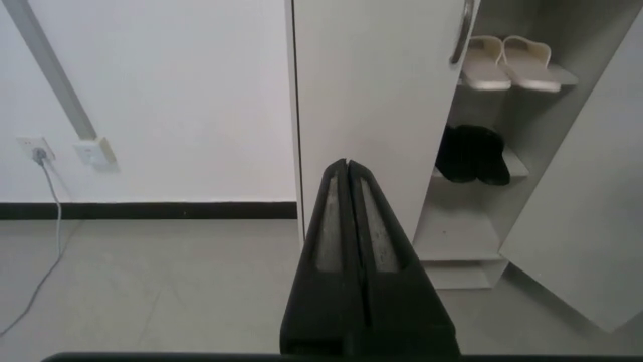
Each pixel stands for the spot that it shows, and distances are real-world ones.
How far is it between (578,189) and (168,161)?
3.366 feet

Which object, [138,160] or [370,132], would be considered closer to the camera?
[370,132]

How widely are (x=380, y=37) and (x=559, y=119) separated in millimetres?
441

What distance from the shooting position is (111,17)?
0.738 metres

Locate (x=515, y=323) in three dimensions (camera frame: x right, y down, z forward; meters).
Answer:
(0.532, 0.378, 0.894)

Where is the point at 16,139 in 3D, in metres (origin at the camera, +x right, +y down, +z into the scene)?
(-0.869, -0.128, 0.943)

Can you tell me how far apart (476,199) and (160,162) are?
962mm

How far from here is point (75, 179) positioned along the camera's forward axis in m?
1.034

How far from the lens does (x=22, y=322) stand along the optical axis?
2.921ft

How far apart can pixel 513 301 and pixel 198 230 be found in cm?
98.8

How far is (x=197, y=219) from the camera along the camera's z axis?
1127mm

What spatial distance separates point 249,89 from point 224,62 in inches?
3.41

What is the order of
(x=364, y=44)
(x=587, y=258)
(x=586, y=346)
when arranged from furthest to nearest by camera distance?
1. (x=586, y=346)
2. (x=587, y=258)
3. (x=364, y=44)

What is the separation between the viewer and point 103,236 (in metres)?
1.085

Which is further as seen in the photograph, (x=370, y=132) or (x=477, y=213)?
(x=477, y=213)

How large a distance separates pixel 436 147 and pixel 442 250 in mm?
374

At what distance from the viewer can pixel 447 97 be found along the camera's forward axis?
1.797 ft

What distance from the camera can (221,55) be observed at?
31.07 inches

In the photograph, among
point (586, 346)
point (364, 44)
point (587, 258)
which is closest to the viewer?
point (364, 44)

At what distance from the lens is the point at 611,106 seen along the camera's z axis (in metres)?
0.556

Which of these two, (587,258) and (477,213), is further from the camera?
(477,213)

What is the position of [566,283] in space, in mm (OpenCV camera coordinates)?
(556, 224, 744)

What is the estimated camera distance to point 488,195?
0.938 meters
